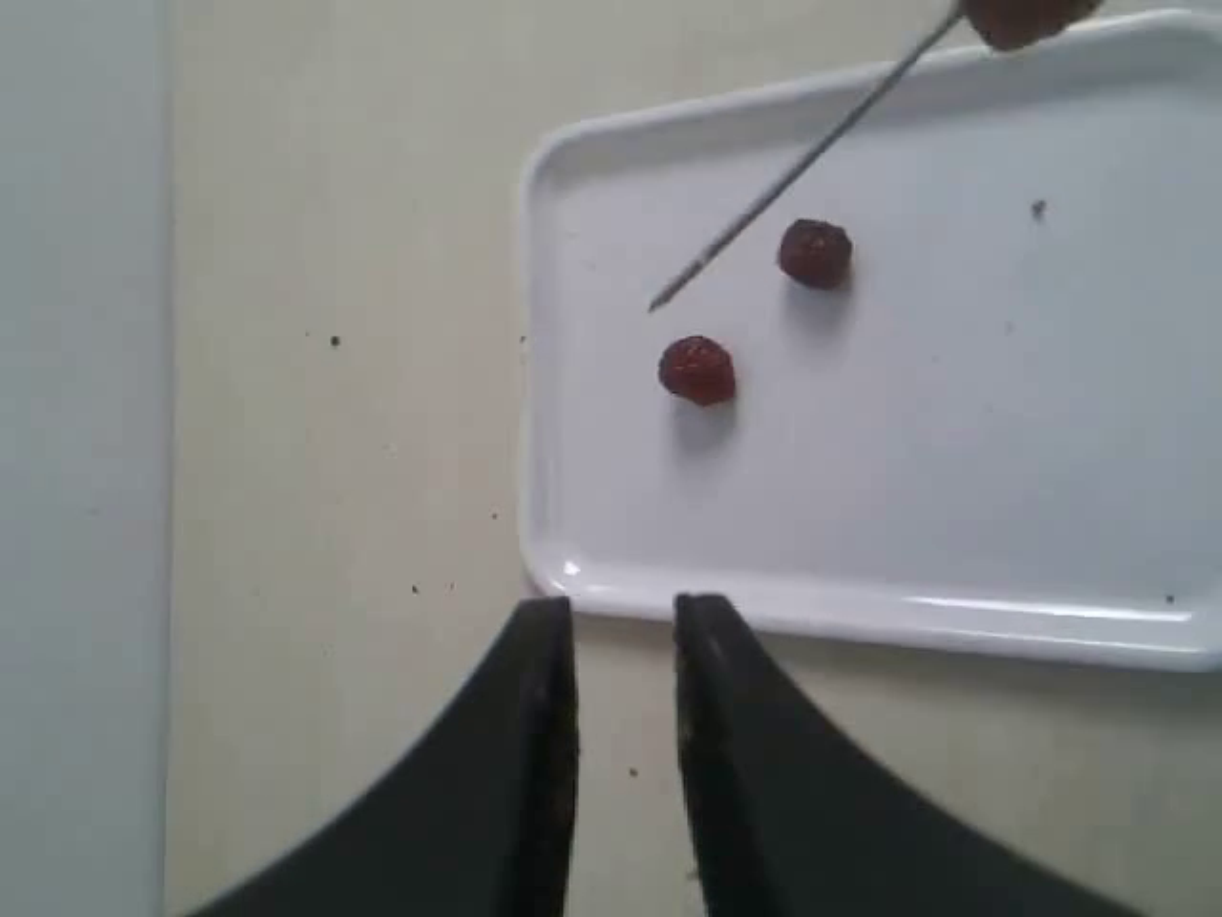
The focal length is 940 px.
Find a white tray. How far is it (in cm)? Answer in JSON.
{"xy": [965, 457], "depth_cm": 31.6}
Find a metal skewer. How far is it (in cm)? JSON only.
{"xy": [808, 157], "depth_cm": 34.1}
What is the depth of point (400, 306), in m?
0.424
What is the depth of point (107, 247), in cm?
45.2
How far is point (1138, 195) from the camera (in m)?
0.295
